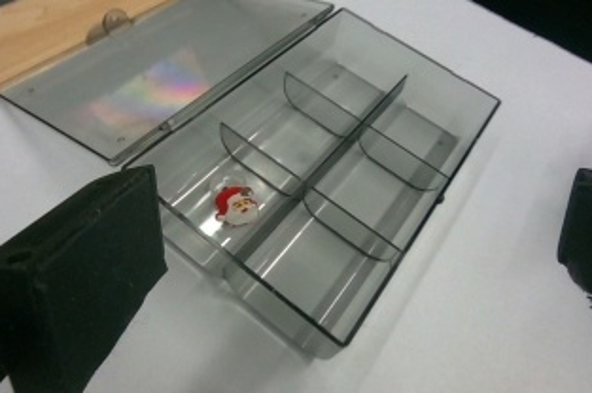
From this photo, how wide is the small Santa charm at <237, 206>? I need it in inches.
0.8
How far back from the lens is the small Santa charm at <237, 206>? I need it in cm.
21.3
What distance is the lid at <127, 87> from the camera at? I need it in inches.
10.3
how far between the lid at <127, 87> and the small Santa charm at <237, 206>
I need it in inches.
4.7
